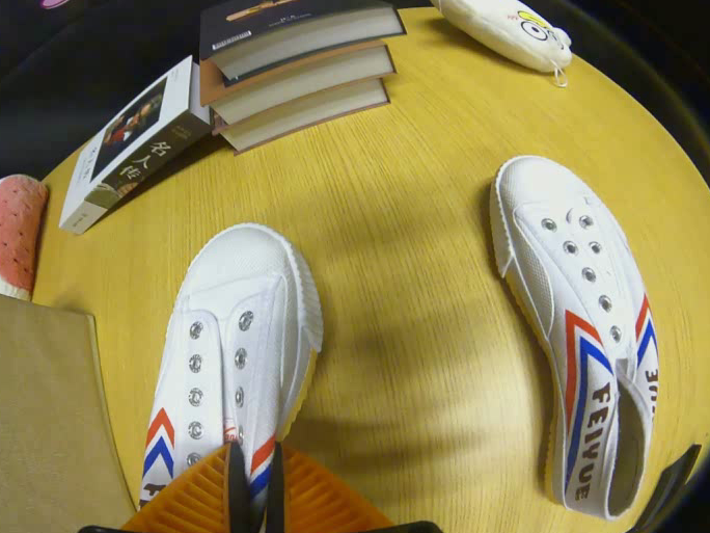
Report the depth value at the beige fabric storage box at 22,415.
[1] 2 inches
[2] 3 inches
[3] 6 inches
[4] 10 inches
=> 3
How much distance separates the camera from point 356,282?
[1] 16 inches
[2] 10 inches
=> 2
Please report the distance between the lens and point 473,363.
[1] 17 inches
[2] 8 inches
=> 2
